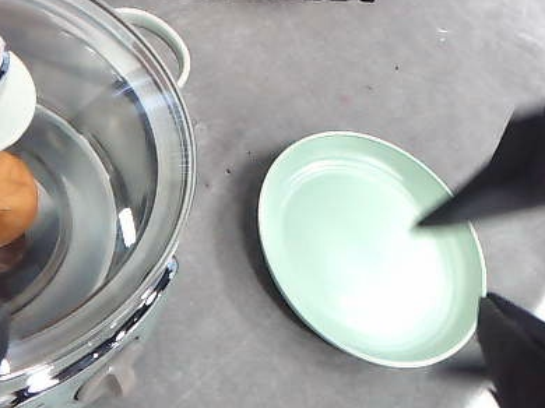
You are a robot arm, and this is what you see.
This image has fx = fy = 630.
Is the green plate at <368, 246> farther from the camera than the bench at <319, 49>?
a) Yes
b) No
b
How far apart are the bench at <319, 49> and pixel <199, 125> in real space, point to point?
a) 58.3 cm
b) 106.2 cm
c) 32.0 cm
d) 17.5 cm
d
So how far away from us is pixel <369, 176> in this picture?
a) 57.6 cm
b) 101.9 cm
a
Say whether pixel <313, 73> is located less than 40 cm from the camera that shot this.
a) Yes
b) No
b
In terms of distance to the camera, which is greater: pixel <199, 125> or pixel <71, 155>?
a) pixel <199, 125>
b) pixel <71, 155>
a
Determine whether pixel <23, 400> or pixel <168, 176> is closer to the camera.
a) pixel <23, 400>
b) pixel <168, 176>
a
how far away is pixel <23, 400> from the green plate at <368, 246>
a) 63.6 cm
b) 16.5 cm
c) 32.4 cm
c
